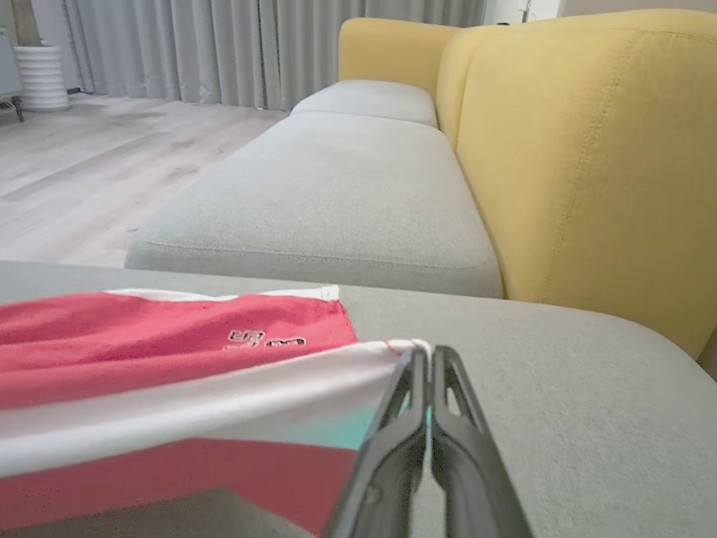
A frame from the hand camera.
Operator: How far into the scene is the surface at [172, 362], counting from the camera, in feet? Leave out the unit.
Robot: 0.9
Operator: From this vantage point, how far off is the surface at [455, 147], in feet? Leave out the unit.
Robot: 5.2
Operator: Okay, the surface at [371, 249] versus the surface at [50, 19]: which one's closer to the camera?
Robot: surface at [371, 249]
